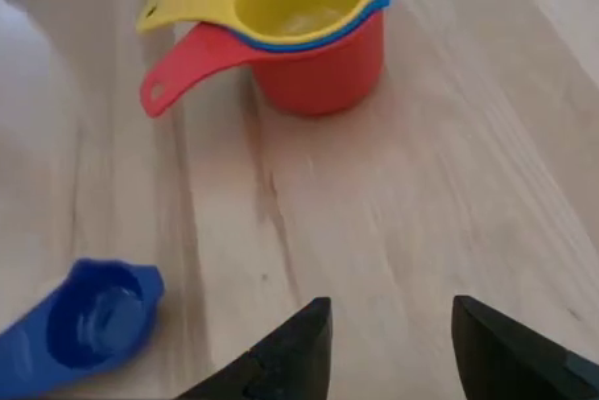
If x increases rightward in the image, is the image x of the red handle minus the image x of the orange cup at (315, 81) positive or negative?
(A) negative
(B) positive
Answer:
(A) negative
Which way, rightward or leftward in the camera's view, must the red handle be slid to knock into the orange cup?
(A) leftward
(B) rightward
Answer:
(B) rightward
